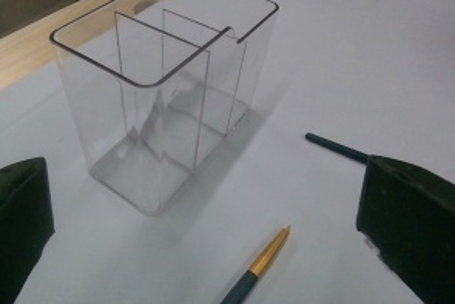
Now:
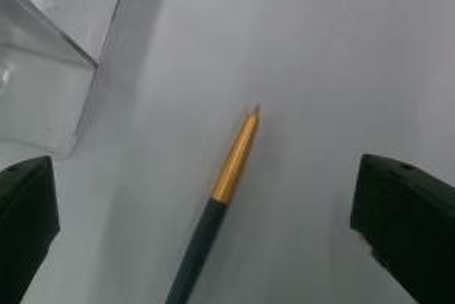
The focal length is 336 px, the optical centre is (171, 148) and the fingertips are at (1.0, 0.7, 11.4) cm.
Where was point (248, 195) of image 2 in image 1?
[273, 282]
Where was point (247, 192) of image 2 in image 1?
[273, 280]
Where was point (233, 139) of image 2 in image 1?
[272, 238]
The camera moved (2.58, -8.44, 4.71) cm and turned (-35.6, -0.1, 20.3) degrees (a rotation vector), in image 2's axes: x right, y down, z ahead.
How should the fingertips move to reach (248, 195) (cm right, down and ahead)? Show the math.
Same point in image 1: (273, 282)
Lens distortion: small
With the camera's turn undone = (273, 282) rotated by (35.6, 0.1, -20.3) degrees = (275, 26)
Parallax in y = 26 - 195 = -169 px
Pixels from centre = 26 - 148 = -122 px
Depth = (focal length * move down - pixels from centre * move ahead) / parallax = (336 * (-8.44) - (-122) * 4.71) / (-169) = (-2835.84 - (-574.62)) / (-169) = -2261.22 / (-169) = 13.4 cm
Right of the camera = (x - centre x) * depth / focal length = (248 - 171) * 13.4 / 336 = 3.1 cm
Down from the camera = (y - centre y) * depth / focal length = (195 - 148) * 13.4 / 336 = 1.9 cm
From the fingertips = (right, down, depth) - fingertips = (3.1, 1.9, 13.4) - (1.0, 0.7, 11.4) = (2.1, 1.2, 2.0) cm
Between the fingers? no
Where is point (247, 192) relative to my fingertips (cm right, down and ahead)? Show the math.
Same point in image 1: (273, 280)
Lens distortion: small
With the camera's turn undone = (273, 280) rotated by (35.6, 0.1, -20.3) degrees = (274, 24)
Parallax in y = 24 - 192 = -168 px
Pixels from centre = 24 - 148 = -124 px
Depth = (focal length * move down - pixels from centre * move ahead) / parallax = (336 * (-8.44) - (-124) * 4.71) / (-168) = (-2835.84 - (-584.04)) / (-168) = -2251.8 / (-168) = 13.4 cm
Right of the camera = (x - centre x) * depth / focal length = (247 - 171) * 13.4 / 336 = 3.0 cm
Down from the camera = (y - centre y) * depth / focal length = (192 - 148) * 13.4 / 336 = 1.8 cm
From the fingertips = (right, down, depth) - fingertips = (3.0, 1.8, 13.4) - (1.0, 0.7, 11.4) = (2.0, 1.1, 2.0) cm
Between the fingers? no
